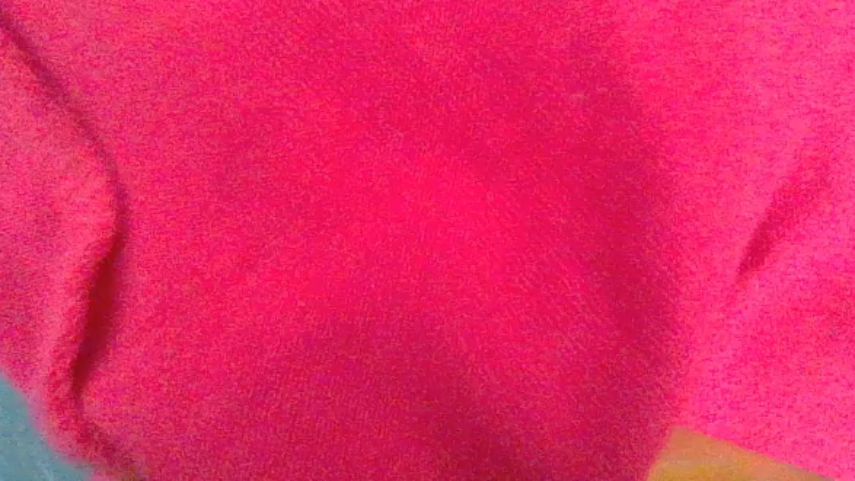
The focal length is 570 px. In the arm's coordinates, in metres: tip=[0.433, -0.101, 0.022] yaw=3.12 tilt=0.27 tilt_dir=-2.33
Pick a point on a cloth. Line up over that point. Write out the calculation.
Cloth: at (415, 190)
Going straight down, the gripper lands at: (456, 432)
Error right in the image ≈ -0.005 m
Error up in the image ≈ 0.040 m
Image right, in the arm's axes = (cos(yaw), sin(yaw)) = (cos(3.12), sin(3.12)) = (-1.000, 0.022)
Image up, in the arm's axes = (-sin(yaw), cos(yaw)) = (-0.022, -1.000)
Move = error right · image right + error up · image up = -0.005 · (-1.000, 0.022) + 0.040 · (-0.022, -1.000) = (0.004, -0.040) m
New position = tip + move = (0.433, -0.101) + (0.004, -0.040) = (0.437, -0.141) m
Distance to move = √(0.004² + (-0.040)²) = 0.040 m
Lined up already (within 0.02 m)? 0.040 ≥ 0.02, so no
